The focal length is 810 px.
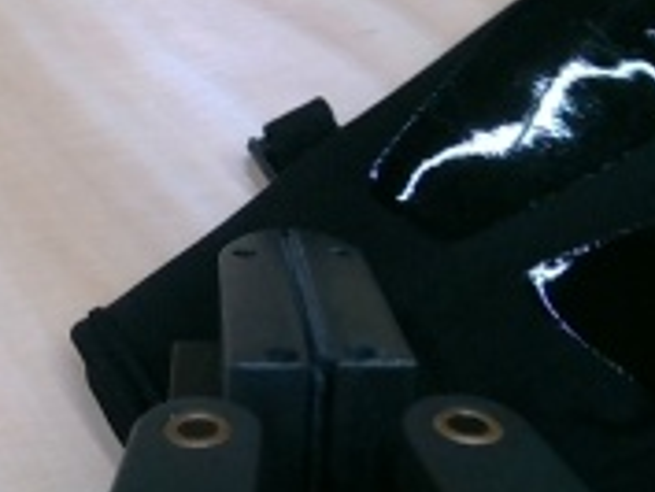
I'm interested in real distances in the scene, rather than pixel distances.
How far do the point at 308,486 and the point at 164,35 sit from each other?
0.09 meters

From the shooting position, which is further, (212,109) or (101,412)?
(212,109)

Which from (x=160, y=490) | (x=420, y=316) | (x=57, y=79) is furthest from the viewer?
(x=57, y=79)

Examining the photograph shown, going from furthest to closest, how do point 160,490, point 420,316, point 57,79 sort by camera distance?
1. point 57,79
2. point 420,316
3. point 160,490

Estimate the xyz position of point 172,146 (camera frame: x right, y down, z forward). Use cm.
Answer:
(-2.5, -1.6, 12.7)

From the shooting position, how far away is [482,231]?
11.1cm

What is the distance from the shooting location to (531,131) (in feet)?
0.39

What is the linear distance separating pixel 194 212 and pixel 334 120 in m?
0.03

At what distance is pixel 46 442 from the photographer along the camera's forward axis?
10.8 centimetres

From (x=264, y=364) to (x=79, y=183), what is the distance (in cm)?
6.3

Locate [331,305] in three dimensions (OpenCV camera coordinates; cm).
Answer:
(0.0, 0.6, 8.4)

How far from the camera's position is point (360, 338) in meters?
0.08

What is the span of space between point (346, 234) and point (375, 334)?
0.03 meters

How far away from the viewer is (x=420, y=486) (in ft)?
0.22

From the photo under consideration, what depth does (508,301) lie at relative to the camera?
0.11 meters

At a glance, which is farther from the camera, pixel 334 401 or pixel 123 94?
pixel 123 94

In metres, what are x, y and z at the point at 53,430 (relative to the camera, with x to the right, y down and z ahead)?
(-0.038, 0.026, 0.108)

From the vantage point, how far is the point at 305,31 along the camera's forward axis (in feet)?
0.45

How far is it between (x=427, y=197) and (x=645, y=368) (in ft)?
0.11

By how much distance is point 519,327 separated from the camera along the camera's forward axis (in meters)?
0.10

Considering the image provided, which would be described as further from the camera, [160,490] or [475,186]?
[475,186]

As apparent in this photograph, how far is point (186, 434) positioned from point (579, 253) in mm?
63

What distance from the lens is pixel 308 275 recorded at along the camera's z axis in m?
0.09
